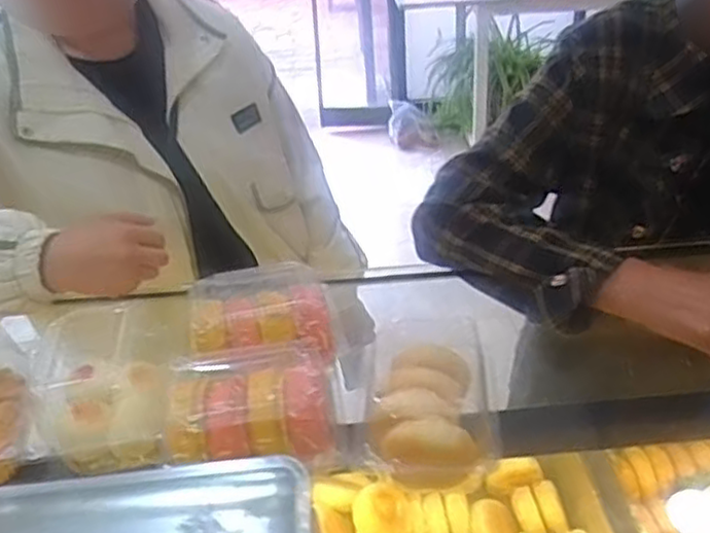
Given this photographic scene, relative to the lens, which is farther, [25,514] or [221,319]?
[221,319]

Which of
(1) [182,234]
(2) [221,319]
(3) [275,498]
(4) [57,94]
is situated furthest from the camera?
(1) [182,234]

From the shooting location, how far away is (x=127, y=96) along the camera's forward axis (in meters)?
0.911

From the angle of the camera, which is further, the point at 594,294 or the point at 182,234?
the point at 182,234

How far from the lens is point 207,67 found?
0.951 metres

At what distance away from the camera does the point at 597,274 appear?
2.140 feet

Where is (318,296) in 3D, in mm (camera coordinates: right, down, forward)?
(-31, 26, 612)

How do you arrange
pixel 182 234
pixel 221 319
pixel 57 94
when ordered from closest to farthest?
1. pixel 221 319
2. pixel 57 94
3. pixel 182 234

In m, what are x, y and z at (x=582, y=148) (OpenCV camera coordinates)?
(0.250, -0.129, 0.782)

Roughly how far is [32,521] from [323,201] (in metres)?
0.828

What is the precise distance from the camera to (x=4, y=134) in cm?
85.0

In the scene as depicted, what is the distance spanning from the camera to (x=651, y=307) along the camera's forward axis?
64.1 cm

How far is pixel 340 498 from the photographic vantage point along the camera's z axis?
0.717 metres

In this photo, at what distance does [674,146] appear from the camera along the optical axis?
0.764 metres

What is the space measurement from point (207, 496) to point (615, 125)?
1.913 feet

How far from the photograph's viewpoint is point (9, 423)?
57.0 centimetres

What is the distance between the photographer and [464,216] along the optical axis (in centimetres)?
73.7

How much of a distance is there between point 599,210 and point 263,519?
0.560 metres

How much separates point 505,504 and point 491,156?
1.240 feet

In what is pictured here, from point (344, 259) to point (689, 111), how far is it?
0.587 meters

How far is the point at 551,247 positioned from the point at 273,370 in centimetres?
30.4

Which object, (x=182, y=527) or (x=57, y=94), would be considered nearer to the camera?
(x=182, y=527)

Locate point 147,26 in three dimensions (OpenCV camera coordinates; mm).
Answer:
(-258, -300, 937)
